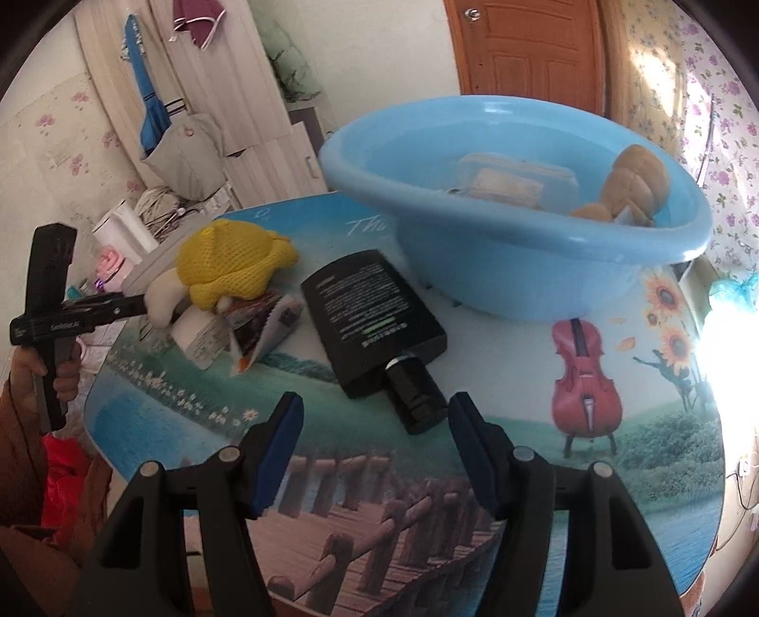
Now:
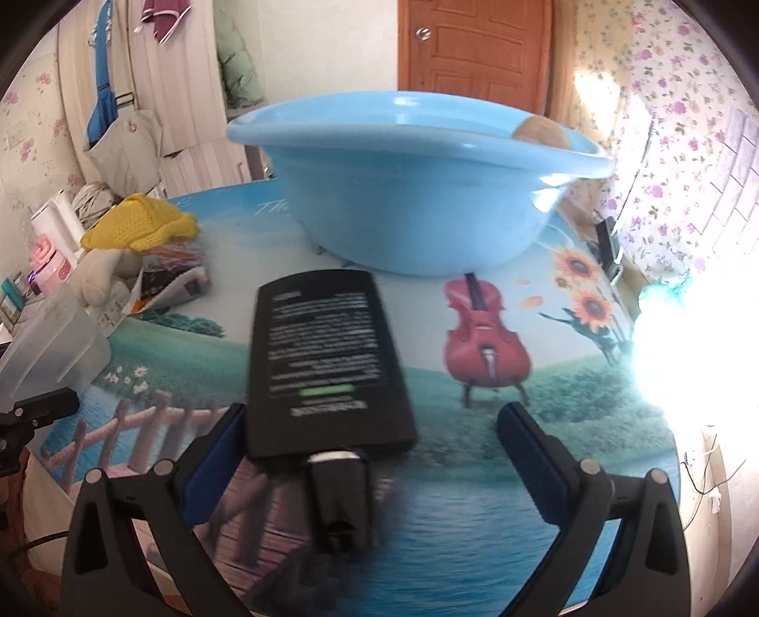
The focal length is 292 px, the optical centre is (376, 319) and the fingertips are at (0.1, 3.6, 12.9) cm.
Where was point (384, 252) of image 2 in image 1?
[502, 302]
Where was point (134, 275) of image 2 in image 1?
[231, 312]
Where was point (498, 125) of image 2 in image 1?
[594, 139]
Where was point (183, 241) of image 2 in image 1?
[279, 271]
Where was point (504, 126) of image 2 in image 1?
[600, 141]
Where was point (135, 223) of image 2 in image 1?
[224, 254]
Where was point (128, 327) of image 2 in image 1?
[228, 362]
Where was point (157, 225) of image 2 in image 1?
[248, 254]
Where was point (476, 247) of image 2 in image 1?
[581, 296]
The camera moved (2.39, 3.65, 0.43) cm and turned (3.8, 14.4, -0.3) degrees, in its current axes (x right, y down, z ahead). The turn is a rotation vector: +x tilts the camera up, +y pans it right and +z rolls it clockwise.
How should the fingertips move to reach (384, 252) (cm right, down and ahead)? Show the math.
Match in image 1: (502, 302)
Lens distortion: small
With the camera's turn undone = (502, 302) rotated by (-3.8, -14.4, 0.3) degrees = (422, 322)
Shift in y = 322 − 252 = 70 px
Pixels from centre = 322 − 319 = 3 px
Depth = (focal length × move down − pixels from centre × move ahead) / shift = (292 × 3.65 − 3 × 0.43) / 70 = (1065.8 − 1.29) / 70 = 1064.51 / 70 = 15.2 cm
Right of the camera = (x − centre x) × depth / focal length = (384 − 376) × 15.2 / 292 = 0.4 cm
Down from the camera = (y − centre y) × depth / focal length = (252 − 319) × 15.2 / 292 = -3.5 cm
Offset = (right, down, depth) − fingertips = (0.4, -3.5, 15.2) − (0.1, 3.6, 12.9) = (0.3, -7.1, 2.3) cm
Between the fingers? no
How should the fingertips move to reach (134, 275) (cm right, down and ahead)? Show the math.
Match in image 1: (231, 312)
Lens distortion: too large to triangulate
Estimated depth ≈ 15.8 cm
Right of the camera ≈ -17.9 cm
Down from the camera ≈ -3.3 cm
Offset = (right, down, depth) − fingertips = (-17.9, -3.3, 15.8) − (0.1, 3.6, 12.9) = (-18.0, -6.9, 2.9) cm
Between the fingers? no
